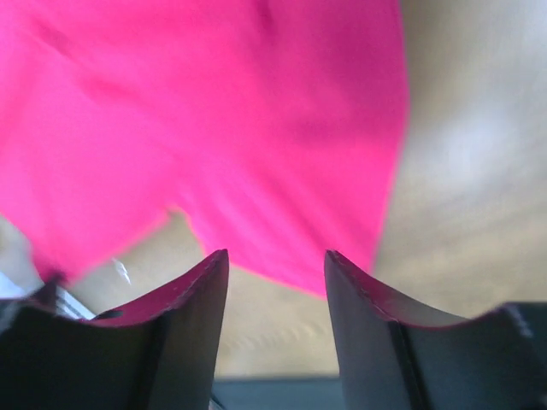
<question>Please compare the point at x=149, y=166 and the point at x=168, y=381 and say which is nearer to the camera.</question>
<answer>The point at x=168, y=381</answer>
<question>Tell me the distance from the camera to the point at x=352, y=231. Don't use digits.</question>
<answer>Twenty-five centimetres</answer>
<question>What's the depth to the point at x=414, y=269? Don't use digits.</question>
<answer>Twenty-six centimetres</answer>
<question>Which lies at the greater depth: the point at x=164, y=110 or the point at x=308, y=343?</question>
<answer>The point at x=308, y=343</answer>
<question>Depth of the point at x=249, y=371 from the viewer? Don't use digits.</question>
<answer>Fifty-one centimetres</answer>
